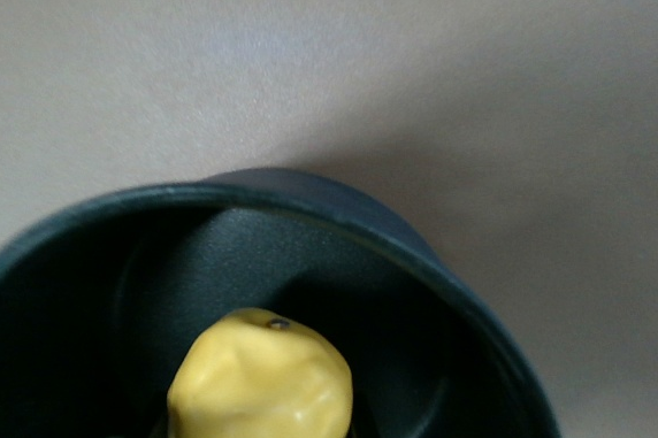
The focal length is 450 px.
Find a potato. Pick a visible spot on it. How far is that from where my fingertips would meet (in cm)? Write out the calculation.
Where the fingertips would meet: pixel (263, 414), depth ≈ 16.4 cm
Potato: pixel (261, 406), depth ≈ 11.4 cm
Forward = object depth − fingertip depth = 11.4 − 16.4 = -5.0 cm
Right of the fingertips ≈ 0.3 cm
Down from the fingertips ≈ -2.0 cm
Distance = √(forward² + right² + down²) = √((-5.0)² + 0.3² + (-2.0)²) = 5.4 cm
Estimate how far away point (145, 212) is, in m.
0.160
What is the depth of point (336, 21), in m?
0.160
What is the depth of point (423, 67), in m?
0.160
